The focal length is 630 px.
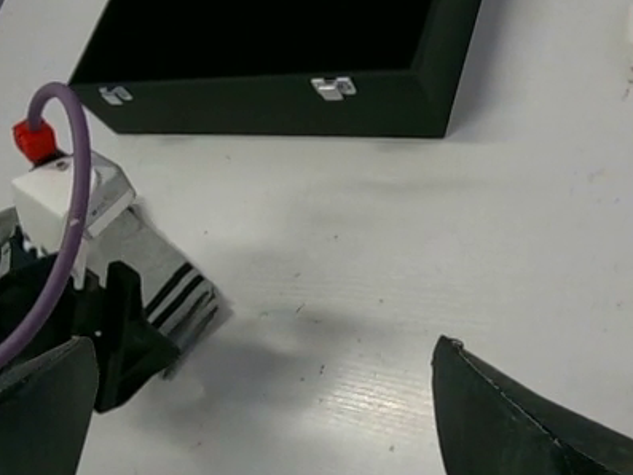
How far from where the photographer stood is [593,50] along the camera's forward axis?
46.1 cm

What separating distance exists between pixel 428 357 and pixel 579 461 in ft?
1.10

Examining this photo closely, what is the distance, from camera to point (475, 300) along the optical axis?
0.41 m

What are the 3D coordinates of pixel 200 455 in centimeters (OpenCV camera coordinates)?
(-8.5, 15.9, 44.6)

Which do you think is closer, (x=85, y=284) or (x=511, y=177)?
(x=85, y=284)

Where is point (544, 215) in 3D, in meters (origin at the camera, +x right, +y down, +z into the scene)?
(0.149, -0.014, 0.420)

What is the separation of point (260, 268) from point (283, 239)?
0.03 metres

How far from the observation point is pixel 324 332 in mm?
449

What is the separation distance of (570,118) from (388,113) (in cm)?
12.5

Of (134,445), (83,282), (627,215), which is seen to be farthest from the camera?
(134,445)

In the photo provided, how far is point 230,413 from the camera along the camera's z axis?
17.75 inches

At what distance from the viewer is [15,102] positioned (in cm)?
76.4

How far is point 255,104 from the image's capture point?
51.2cm

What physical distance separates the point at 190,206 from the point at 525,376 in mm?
319

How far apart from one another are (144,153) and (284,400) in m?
0.30

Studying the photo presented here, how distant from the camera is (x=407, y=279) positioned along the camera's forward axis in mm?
440

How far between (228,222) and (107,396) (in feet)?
0.64

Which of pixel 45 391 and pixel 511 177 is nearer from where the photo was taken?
pixel 45 391

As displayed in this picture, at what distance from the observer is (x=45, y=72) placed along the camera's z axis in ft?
2.50

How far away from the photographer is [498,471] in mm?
103

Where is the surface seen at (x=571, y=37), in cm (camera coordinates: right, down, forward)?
(18.5, -14.5, 47.4)

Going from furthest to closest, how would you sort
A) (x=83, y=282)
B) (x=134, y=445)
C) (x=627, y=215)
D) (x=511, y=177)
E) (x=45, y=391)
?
(x=134, y=445), (x=511, y=177), (x=627, y=215), (x=83, y=282), (x=45, y=391)

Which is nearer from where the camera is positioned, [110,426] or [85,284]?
[85,284]
